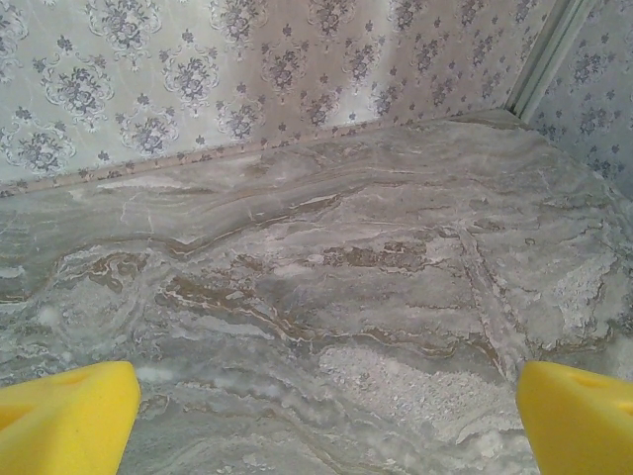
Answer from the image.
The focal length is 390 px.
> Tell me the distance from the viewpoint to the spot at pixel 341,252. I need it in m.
0.422 meters
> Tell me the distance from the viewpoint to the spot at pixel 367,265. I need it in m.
0.414 meters
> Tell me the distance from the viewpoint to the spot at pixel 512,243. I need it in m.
0.463 meters
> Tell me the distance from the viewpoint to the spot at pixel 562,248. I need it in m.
0.468 meters
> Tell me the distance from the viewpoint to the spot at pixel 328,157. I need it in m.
0.540 meters
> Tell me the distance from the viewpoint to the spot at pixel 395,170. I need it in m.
0.538 meters
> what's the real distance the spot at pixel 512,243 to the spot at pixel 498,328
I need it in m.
0.129 meters
